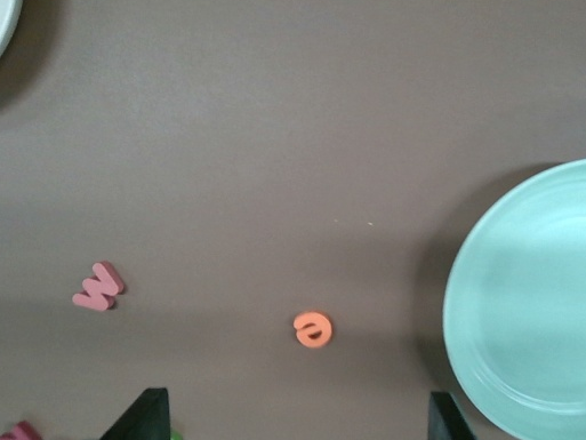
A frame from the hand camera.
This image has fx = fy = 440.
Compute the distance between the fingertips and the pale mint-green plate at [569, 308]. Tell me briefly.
That's about 22.3 cm.
